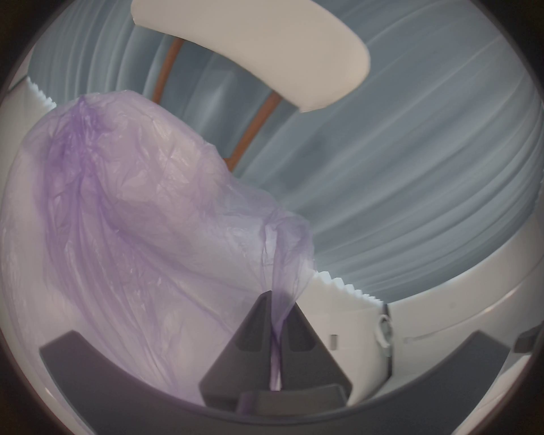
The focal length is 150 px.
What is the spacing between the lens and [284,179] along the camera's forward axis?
0.52 meters

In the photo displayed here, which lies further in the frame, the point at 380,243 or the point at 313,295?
the point at 313,295

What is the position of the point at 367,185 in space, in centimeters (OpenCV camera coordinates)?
(37.5, -12.2, 50.0)

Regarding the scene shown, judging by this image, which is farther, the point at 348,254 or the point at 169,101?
the point at 348,254

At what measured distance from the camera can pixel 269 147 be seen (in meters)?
0.40

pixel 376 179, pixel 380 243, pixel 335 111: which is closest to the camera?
pixel 335 111

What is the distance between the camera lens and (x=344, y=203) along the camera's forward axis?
1.876 ft

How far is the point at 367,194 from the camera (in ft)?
1.71

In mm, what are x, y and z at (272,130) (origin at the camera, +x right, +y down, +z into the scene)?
(4, -239, 369)

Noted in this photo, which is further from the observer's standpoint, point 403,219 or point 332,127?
point 403,219

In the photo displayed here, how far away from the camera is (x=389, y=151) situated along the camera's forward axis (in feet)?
1.29

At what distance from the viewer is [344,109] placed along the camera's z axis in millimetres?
334

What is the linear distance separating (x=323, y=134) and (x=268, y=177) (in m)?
0.24

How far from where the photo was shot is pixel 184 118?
0.39m

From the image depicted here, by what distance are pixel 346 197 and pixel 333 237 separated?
23.9 centimetres

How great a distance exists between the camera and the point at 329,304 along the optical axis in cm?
94.6

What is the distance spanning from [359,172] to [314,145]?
0.662ft

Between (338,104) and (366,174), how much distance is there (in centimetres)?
27.4

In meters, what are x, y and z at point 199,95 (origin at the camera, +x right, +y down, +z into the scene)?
(-0.211, -0.359, 0.329)

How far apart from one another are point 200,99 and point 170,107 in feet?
0.41

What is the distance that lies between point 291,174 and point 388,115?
36.6cm

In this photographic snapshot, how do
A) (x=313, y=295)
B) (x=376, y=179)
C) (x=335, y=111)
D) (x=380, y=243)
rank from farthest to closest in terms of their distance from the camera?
(x=313, y=295), (x=380, y=243), (x=376, y=179), (x=335, y=111)

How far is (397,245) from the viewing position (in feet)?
2.19
